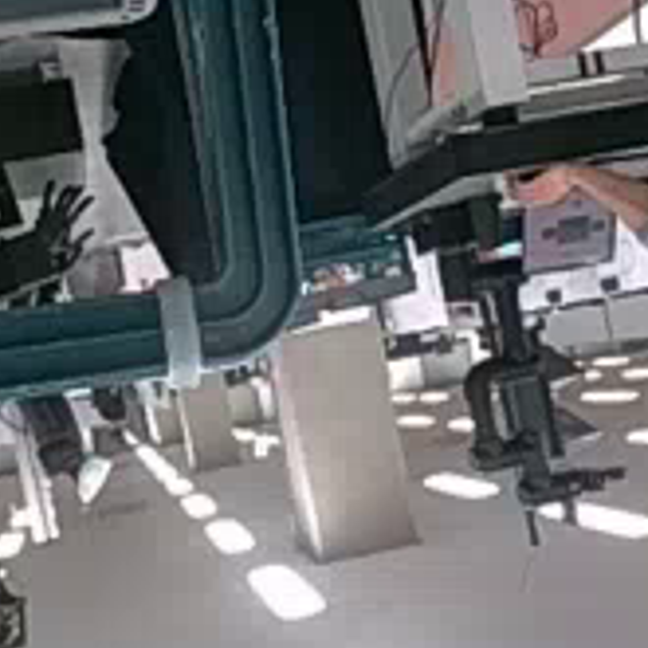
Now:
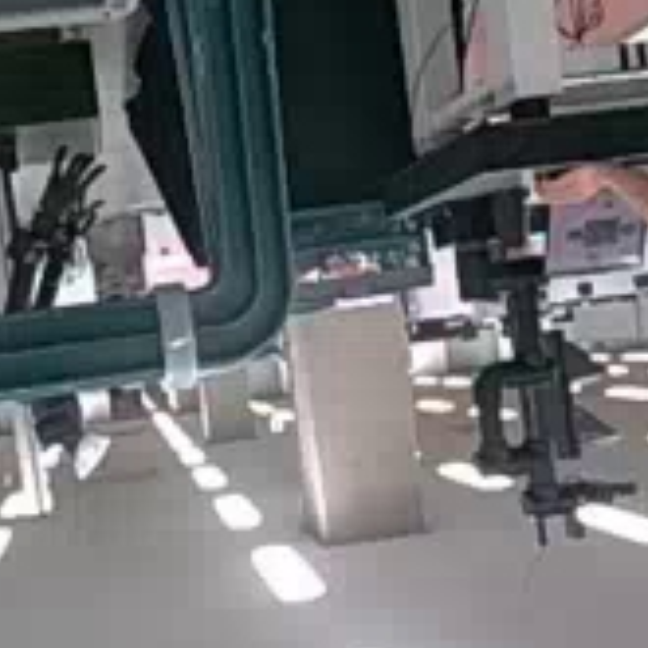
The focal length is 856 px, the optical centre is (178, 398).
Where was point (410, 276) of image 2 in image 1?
[394, 284]
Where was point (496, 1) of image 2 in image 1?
[461, 18]
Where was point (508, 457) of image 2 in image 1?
[500, 451]
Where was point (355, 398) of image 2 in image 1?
[340, 415]
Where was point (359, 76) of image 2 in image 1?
[332, 98]
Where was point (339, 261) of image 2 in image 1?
[326, 273]
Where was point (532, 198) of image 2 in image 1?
[506, 202]
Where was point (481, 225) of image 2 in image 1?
[460, 230]
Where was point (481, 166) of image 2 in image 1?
[457, 173]
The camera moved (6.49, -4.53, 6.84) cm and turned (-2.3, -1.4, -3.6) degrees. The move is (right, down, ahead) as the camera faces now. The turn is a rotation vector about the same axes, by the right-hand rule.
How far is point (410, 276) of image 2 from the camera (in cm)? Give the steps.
Same point in image 1: (394, 284)
Lens distortion: small
With the camera's turn undone = (394, 284) rotated by (2.3, 1.4, 3.6) degrees = (426, 263)
Parallax in x = 426 − 410 = 16 px
Pixels from centre = 426 − 178 = 248 px
Depth = (focal length × move right − pixels from centre × move ahead) / parallax = (856 × 6.49 − 248 × 6.84) / 16 = (5555.44 − 1696.32) / 16 = 3859.12 / 16 = 241.2 cm
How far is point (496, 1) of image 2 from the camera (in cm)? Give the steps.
Same point in image 1: (461, 18)
Lens distortion: small
With the camera's turn undone = (461, 18) rotated by (2.3, 1.4, 3.6) degrees = (515, -8)
Parallax in x = 515 − 496 = 19 px
Pixels from centre = 515 − 178 = 337 px
Depth = (focal length × move right − pixels from centre × move ahead) / parallax = (856 × 6.49 − 337 × 6.84) / 19 = (5555.44 − 2305.08) / 19 = 3250.36 / 19 = 171.1 cm
